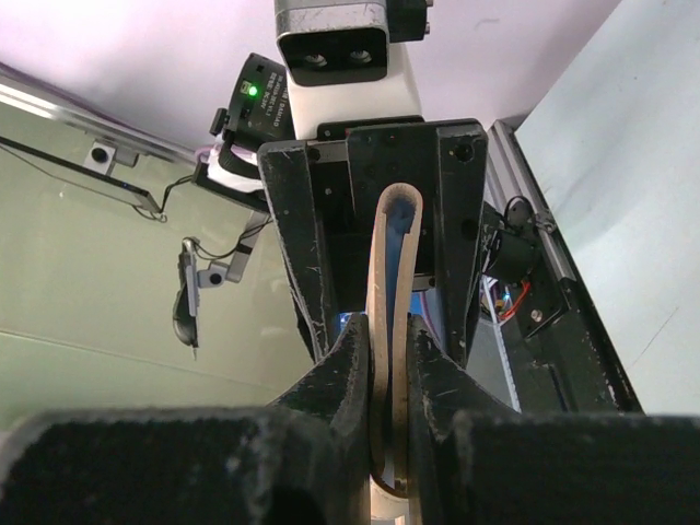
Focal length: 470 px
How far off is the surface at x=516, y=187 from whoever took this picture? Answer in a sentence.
The surface at x=516, y=187 lies at roughly 673 millimetres from the camera.
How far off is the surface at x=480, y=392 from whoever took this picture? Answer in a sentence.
The surface at x=480, y=392 lies at roughly 84 millimetres from the camera.
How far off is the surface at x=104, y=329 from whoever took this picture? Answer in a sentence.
The surface at x=104, y=329 lies at roughly 1624 millimetres from the camera.
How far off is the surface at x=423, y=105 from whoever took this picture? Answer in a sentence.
The surface at x=423, y=105 lies at roughly 785 millimetres from the camera.
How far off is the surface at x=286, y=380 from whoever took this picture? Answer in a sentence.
The surface at x=286, y=380 lies at roughly 1816 millimetres from the camera.
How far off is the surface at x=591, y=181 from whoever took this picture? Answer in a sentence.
The surface at x=591, y=181 lies at roughly 543 millimetres from the camera.
